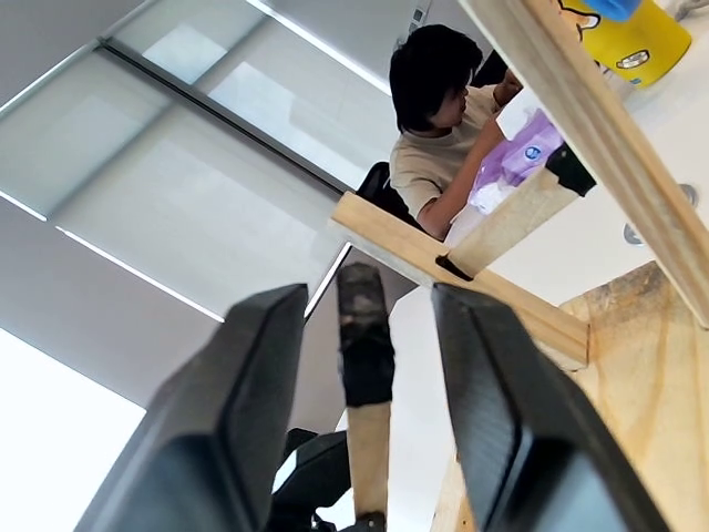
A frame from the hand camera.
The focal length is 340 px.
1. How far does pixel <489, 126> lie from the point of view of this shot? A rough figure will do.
Estimated at 0.85 metres.
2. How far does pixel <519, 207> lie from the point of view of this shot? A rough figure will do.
Estimated at 0.19 metres.
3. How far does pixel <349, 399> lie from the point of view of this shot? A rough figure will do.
Estimated at 0.09 metres.
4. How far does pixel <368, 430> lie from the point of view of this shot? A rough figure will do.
Estimated at 0.10 metres.
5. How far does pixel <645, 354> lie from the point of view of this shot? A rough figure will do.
Estimated at 0.20 metres.
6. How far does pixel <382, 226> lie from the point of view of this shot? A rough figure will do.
Estimated at 0.26 metres.
